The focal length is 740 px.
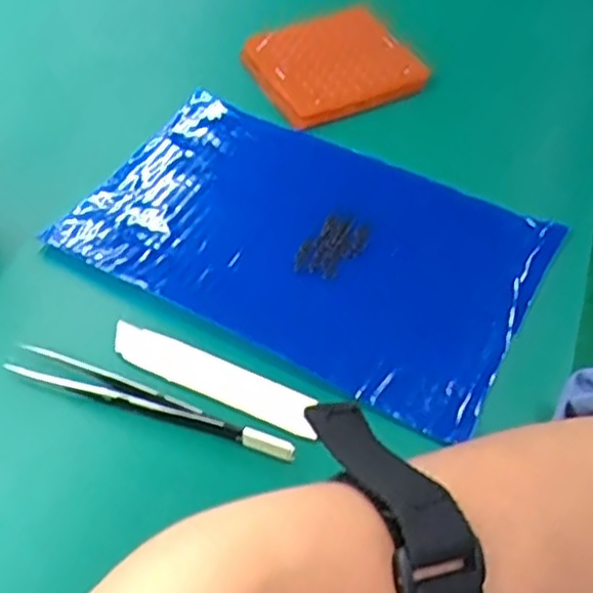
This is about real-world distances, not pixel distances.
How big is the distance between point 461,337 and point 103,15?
525 mm

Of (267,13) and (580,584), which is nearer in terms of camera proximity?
(580,584)

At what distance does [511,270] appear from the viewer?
0.366m

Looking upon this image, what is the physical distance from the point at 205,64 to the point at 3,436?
1.483ft

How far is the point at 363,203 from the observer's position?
388 millimetres

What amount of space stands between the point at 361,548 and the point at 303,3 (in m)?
0.449

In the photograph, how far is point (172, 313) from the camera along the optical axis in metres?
0.337

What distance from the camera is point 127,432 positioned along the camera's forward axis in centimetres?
30.6

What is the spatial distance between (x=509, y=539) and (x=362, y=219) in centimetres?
20.2

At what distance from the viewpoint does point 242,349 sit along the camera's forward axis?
329 millimetres

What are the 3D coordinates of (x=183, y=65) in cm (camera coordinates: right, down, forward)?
(-10.3, -21.2, 68.1)

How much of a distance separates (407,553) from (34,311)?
0.223m

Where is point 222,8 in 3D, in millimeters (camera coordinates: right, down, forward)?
(-61, -236, 612)

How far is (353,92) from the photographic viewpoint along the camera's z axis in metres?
0.439

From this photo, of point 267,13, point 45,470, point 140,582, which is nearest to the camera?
point 140,582

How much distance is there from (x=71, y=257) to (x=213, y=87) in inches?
14.34

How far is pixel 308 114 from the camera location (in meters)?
0.431

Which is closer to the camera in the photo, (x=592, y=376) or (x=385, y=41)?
(x=592, y=376)

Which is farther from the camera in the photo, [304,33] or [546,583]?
[304,33]

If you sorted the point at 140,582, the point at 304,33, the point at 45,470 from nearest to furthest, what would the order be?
1. the point at 140,582
2. the point at 45,470
3. the point at 304,33

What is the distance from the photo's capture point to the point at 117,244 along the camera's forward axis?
0.365 m

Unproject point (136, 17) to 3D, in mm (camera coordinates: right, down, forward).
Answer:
(-147, -256, 682)

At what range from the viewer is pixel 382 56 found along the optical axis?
459 mm
